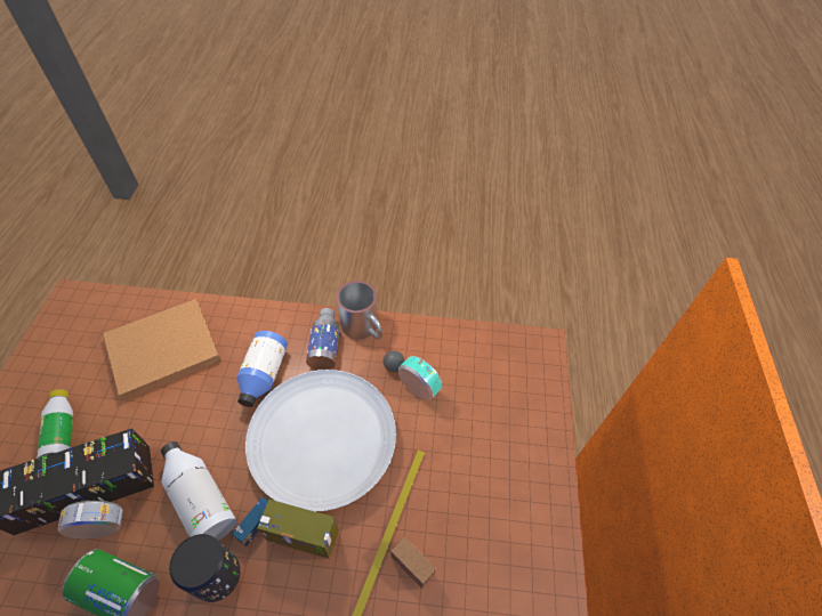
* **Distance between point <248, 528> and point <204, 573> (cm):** 11.6
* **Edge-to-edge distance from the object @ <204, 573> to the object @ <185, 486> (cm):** 0.8
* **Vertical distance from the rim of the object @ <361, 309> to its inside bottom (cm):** 8.8
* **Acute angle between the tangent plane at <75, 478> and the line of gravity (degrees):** 90
